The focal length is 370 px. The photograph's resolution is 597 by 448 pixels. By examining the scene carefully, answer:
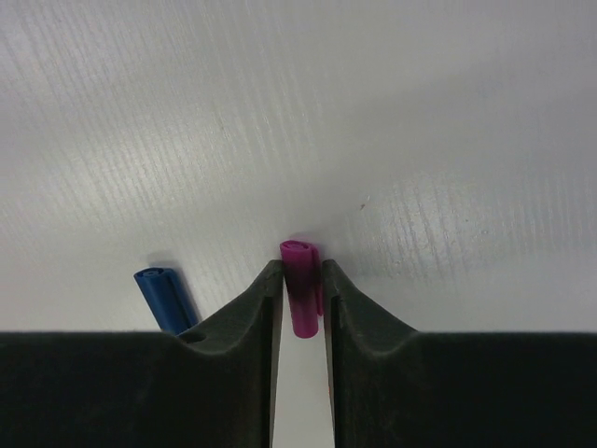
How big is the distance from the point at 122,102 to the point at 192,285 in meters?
0.076

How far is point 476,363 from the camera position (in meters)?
0.033

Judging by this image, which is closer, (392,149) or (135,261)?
(392,149)

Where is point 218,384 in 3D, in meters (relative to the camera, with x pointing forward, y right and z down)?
(0.049, -0.011, 0.021)

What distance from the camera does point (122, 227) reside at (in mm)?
148

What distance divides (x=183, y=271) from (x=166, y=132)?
0.187ft

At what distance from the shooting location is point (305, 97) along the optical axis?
0.419 feet

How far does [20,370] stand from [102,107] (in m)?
0.123

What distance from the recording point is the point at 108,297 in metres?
0.160

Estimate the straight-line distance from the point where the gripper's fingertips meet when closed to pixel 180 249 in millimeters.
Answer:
50

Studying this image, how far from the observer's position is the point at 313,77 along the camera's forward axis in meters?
0.125

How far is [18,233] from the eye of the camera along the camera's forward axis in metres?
0.151

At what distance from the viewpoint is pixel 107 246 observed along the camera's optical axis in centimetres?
15.1

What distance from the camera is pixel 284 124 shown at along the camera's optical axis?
0.131 metres

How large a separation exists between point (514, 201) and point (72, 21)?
0.556 ft

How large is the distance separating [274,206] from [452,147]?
0.227 feet

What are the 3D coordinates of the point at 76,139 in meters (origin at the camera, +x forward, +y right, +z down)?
(0.136, -0.086, -0.034)

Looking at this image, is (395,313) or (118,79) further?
(395,313)

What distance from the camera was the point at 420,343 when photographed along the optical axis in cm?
3.4

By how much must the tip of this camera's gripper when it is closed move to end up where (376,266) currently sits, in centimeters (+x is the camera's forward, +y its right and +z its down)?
(0.0, 3.0, 0.0)

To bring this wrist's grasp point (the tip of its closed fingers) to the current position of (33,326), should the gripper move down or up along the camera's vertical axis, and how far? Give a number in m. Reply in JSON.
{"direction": "down", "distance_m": 0.029}

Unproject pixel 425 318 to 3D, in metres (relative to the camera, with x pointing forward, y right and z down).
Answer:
(0.157, 0.052, 0.039)

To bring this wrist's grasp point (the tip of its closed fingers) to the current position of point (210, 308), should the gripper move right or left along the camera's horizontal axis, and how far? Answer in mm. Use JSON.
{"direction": "left", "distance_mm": 40}

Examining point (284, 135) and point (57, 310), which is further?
point (57, 310)

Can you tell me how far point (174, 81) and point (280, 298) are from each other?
3.33 inches
